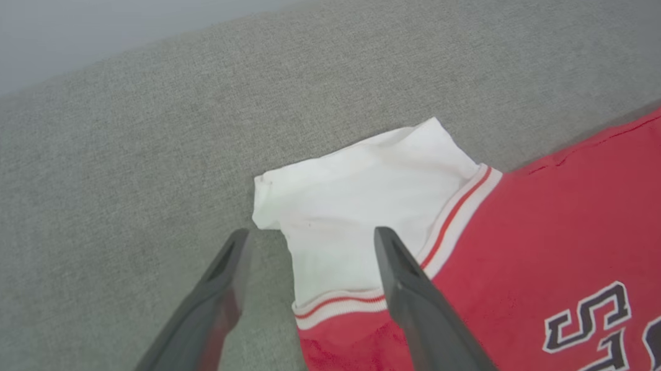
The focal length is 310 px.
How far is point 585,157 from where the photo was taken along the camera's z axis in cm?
22.7

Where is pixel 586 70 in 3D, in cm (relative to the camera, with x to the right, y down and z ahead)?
(21.9, -9.9, 26.0)

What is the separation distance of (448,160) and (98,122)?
0.797 feet

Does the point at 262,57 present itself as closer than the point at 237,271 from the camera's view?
No

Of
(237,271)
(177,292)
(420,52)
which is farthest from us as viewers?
(420,52)

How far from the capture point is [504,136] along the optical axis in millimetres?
228

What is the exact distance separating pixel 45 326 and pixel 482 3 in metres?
0.411

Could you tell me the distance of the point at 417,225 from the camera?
19.4 centimetres

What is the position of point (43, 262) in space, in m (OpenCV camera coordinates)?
(-0.177, 0.048, 0.176)

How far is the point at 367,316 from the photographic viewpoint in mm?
168

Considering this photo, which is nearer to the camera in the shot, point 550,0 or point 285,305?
point 285,305

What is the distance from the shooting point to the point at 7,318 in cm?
16.6

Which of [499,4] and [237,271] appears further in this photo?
[499,4]

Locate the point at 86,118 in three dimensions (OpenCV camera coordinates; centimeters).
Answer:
(-17.5, -4.8, 20.8)

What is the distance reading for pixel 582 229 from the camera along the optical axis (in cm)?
21.0

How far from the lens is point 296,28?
0.817ft

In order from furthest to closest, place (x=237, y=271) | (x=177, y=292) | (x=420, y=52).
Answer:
(x=420, y=52), (x=177, y=292), (x=237, y=271)

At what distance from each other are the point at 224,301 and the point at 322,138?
0.155 meters

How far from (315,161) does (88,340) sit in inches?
6.72

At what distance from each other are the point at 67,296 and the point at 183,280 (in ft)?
0.230

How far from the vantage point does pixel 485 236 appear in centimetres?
20.1

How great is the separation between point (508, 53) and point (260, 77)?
0.206 meters

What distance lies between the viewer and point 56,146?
0.200 metres
